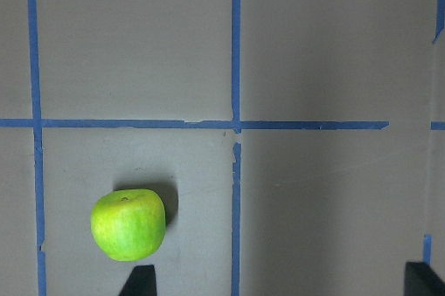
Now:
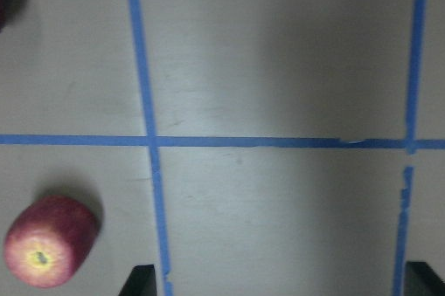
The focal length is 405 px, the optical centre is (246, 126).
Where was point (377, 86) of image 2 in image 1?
[207, 81]
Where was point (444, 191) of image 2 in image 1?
[266, 165]
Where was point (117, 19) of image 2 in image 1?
[17, 29]
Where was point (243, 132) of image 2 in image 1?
[109, 115]
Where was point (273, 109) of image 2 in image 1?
[131, 98]
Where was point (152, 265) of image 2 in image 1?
[29, 235]
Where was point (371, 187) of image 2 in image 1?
[209, 161]
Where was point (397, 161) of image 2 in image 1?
[228, 138]
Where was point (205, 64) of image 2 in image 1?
[80, 63]
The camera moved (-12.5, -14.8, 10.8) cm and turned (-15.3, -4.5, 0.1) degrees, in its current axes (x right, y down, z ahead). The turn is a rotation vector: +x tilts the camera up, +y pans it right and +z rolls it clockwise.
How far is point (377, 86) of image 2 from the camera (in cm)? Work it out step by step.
In image 1: (207, 81)
Lens distortion: small
Without the rotation = (207, 81) rotated by (15.3, 4.5, -0.1) degrees = (237, -34)
Parallax in x = 237 - 377 = -140 px
Pixels from centre = 237 - 246 = -9 px
Depth = (focal length × move right - pixels from centre × move ahead) / parallax = (405 × (-12.5) - (-9) × 10.8) / (-140) = (-5062.5 - (-97.2)) / (-140) = -4965.3 / (-140) = 35.5 cm
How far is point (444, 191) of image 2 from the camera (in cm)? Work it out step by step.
In image 1: (266, 165)
Lens distortion: small
Without the rotation = (266, 165) rotated by (15.3, 4.5, -0.1) degrees = (299, 56)
Parallax in x = 299 - 444 = -145 px
Pixels from centre = 299 - 246 = 53 px
Depth = (focal length × move right - pixels from centre × move ahead) / parallax = (405 × (-12.5) - 53 × 10.8) / (-145) = (-5062.5 - 572.4) / (-145) = -5634.9 / (-145) = 38.9 cm
